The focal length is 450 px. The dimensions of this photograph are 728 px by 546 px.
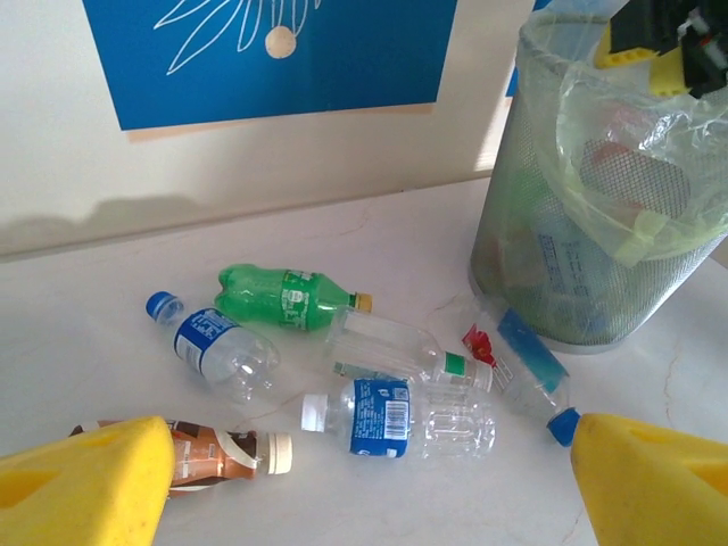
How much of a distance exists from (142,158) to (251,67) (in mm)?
171

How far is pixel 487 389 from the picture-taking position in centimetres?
42.0

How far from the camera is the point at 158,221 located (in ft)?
1.97

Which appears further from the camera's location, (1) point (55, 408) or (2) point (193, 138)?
(2) point (193, 138)

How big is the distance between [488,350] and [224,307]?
0.894 feet

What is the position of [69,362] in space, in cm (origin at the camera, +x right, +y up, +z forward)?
(-28.6, -8.7, 43.0)

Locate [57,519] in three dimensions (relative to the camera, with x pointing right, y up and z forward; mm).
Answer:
(-43, -34, 61)

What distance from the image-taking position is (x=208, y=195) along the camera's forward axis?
0.61 meters

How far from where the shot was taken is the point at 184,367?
0.44m

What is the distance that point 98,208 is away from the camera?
1.826 feet

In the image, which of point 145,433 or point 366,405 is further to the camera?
point 366,405

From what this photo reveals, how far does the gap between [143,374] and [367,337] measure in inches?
8.64

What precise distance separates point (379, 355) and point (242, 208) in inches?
13.31

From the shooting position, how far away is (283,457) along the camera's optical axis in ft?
1.18

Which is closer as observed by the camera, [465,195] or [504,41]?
[504,41]

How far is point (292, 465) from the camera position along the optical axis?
0.38 m

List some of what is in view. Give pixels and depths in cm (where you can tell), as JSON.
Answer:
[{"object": "green-banded clear bottle", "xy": [393, 348]}, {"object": "brown-labelled bottle", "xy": [216, 449], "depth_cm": 34.2}, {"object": "white-capped blue-labelled bottle", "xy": [393, 419], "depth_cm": 35.8}, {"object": "flattened bottle", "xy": [524, 369], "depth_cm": 42.8}, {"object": "blue-capped bottle", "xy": [216, 348], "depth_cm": 39.0}, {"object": "green bottle", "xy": [286, 298], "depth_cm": 44.7}]

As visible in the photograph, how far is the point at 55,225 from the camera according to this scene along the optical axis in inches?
21.63
